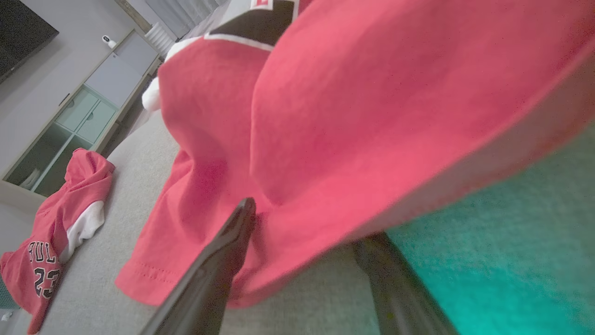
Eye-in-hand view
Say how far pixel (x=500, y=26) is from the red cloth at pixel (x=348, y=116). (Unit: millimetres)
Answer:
43
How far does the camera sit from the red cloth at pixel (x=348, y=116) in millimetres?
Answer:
73
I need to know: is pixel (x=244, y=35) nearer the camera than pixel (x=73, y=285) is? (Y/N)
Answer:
Y
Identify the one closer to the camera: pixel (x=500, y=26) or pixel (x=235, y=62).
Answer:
pixel (x=500, y=26)
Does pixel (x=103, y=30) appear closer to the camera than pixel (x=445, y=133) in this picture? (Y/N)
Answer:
N
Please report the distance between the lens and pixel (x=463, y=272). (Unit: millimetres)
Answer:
65
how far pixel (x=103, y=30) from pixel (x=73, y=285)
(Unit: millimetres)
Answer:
3442
